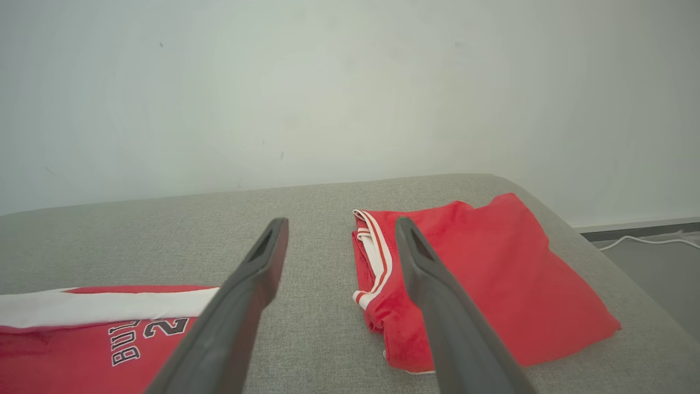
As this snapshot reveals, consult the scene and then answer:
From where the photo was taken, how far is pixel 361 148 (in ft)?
1.969

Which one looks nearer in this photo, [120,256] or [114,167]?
[120,256]

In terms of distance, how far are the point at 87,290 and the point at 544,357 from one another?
0.381 meters

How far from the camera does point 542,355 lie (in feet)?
0.631

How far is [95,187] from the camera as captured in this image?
24.14 inches

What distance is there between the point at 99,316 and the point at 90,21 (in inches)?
21.46

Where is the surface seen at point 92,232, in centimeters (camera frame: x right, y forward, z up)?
(-36.2, 36.4, -5.0)

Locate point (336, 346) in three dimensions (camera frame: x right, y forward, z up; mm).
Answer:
(-11, 214, -120)

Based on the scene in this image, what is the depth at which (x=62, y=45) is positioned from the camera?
0.466 meters

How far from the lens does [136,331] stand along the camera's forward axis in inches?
7.97

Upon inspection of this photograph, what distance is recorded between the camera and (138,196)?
630 mm

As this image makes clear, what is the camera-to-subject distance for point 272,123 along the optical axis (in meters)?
0.562

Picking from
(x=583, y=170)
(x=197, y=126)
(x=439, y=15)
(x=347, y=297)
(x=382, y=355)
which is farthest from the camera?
(x=583, y=170)

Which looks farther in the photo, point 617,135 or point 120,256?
point 617,135

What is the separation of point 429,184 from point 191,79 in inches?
19.25

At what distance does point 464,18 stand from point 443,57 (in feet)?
0.236

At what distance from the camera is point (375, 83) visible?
53.3cm

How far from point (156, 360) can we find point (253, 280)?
18.5cm

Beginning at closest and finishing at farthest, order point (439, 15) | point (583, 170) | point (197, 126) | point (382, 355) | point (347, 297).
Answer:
point (382, 355), point (347, 297), point (439, 15), point (197, 126), point (583, 170)

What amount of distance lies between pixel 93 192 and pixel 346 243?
685 millimetres

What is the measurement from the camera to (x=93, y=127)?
0.546 m

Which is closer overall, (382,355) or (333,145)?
(382,355)

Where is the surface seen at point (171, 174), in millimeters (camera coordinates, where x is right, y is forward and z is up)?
(-409, 609, 50)
